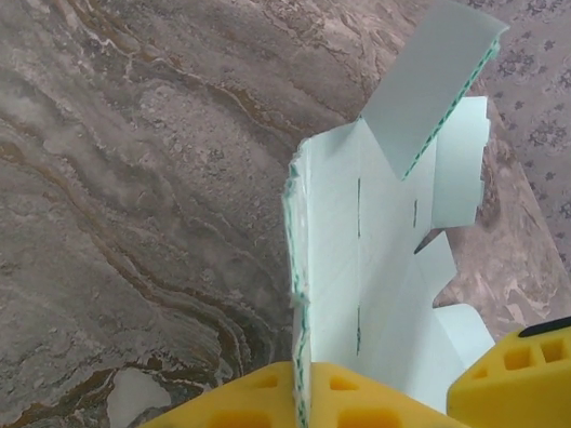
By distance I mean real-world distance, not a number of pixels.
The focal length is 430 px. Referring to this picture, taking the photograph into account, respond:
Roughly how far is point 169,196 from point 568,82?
62.4cm

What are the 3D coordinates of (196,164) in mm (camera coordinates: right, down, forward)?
(-40, -22, 192)

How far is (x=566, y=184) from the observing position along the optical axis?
1.957ft

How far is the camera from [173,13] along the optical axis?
0.216 meters

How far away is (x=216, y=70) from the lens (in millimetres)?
223

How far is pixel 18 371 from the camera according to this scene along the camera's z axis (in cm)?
12.2

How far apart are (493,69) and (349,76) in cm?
43.8

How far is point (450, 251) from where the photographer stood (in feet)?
1.072

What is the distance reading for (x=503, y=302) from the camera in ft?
1.224

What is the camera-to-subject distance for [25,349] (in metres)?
0.125

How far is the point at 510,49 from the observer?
624mm

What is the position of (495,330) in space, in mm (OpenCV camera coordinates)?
(175, 97, 344)

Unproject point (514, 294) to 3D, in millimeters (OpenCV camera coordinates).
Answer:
(220, 77, 397)

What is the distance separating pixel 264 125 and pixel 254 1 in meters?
0.092

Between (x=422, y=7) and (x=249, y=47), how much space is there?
13.71 inches

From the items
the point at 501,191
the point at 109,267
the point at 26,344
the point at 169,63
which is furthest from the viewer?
the point at 501,191

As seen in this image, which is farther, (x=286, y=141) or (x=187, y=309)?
(x=286, y=141)

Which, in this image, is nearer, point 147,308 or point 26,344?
point 26,344

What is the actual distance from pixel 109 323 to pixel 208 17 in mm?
170

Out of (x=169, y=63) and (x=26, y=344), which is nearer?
(x=26, y=344)

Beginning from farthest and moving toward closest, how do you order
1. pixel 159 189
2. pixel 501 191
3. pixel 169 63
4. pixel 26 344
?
pixel 501 191 → pixel 169 63 → pixel 159 189 → pixel 26 344

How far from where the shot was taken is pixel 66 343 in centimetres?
13.2

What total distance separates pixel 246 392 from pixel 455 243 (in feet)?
1.018
